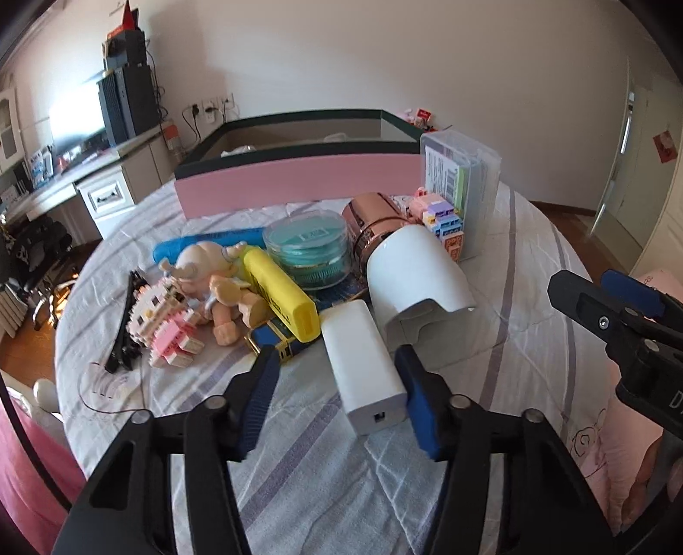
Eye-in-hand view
Prompt: Please determine whether the white power bank at [363, 369] is closer to the camera than the small doll at [216, 278]. Answer in JSON.
Response: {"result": true}

Prompt: Between the white power bank at [363, 369] and the small doll at [216, 278], how far is it? In meters, please. Answer in JSON.
Response: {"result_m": 0.079}

Prompt: How far off is pixel [189, 377] from whoever took this picture? In meters, please. Answer in JSON.
Response: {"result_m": 0.120}

Prompt: Estimate how far the yellow highlighter at [283, 295] lies from the shiny rose-gold canister at [374, 218] in the physical scene. In meters, please. Answer in JSON.
Response: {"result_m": 0.083}

Prompt: Does the yellow highlighter at [283, 295] sit beyond the 0.057 m mark from the camera? Answer in JSON.
Response: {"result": true}

Prompt: What's the camera depth reading for pixel [389, 377]? In meters, please. Answer in JSON.
Response: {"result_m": 0.088}

Prompt: How do the white cup-shaped housing at [417, 274] and the pink box at [298, 187] compare, which is closer to the camera? Answer in JSON.
Response: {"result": "white cup-shaped housing"}

